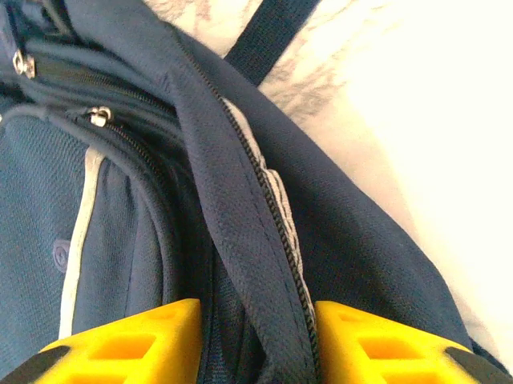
(1) A gripper heading camera-right to come level with the tan strip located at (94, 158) halts here. Which error is this, stopped short or overshot?
A: overshot
B: stopped short
Solution: A
(2) If I crop the image to keep only what lies left of the gripper, will the tan strip still be in the crop?
A: yes
B: no
Solution: A
